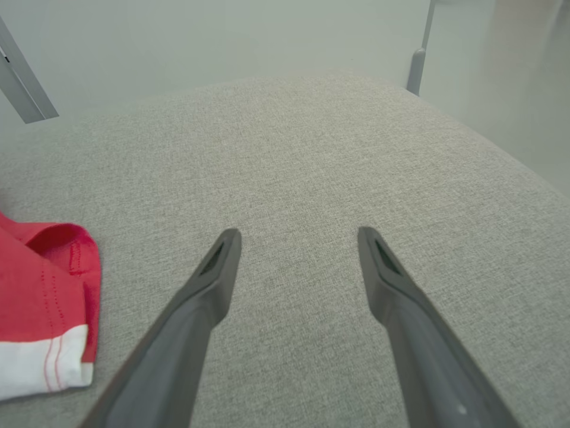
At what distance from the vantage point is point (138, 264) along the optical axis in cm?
17.8

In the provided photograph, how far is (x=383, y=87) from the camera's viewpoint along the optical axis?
366 millimetres

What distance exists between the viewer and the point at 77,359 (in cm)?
13.6

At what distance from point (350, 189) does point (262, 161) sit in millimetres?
78

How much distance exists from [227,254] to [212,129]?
0.23 metres

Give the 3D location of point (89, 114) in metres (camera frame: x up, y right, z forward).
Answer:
(0.120, -0.236, 0.349)

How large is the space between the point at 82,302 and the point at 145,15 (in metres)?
0.65

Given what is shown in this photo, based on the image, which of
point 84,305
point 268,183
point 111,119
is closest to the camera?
point 84,305

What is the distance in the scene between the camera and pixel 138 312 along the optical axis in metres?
0.16

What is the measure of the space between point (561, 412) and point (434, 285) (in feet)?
0.26

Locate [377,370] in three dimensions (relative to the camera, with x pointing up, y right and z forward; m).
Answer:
(-0.075, 0.044, 0.139)

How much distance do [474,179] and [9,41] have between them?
2.668 ft

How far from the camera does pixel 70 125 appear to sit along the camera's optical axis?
32.8cm

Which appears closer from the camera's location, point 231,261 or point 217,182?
point 231,261

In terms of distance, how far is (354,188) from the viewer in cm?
21.9

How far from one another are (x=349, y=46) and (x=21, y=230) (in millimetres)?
815

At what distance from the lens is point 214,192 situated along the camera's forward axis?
22.0 centimetres

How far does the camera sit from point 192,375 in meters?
0.07

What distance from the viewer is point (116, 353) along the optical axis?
0.474ft

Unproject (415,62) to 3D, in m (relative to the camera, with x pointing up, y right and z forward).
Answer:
(0.453, 0.391, 0.861)

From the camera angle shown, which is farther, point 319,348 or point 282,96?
point 282,96

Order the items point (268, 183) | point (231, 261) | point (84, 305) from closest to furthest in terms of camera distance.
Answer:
point (231, 261), point (84, 305), point (268, 183)

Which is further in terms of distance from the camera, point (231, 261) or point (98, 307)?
point (98, 307)
